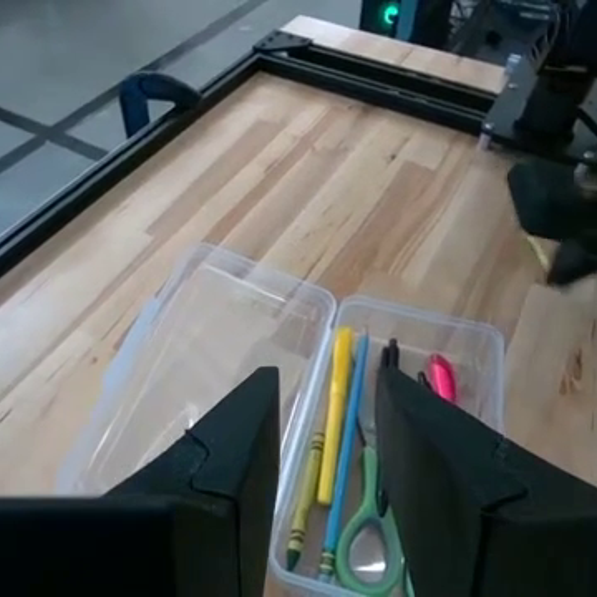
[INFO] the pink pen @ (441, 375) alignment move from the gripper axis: 109 millimetres to the right, 138 millimetres down
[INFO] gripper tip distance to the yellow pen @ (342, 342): 321 millimetres
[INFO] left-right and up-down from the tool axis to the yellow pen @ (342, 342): 34 millimetres to the right, 120 millimetres down
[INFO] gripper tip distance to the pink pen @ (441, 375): 325 millimetres
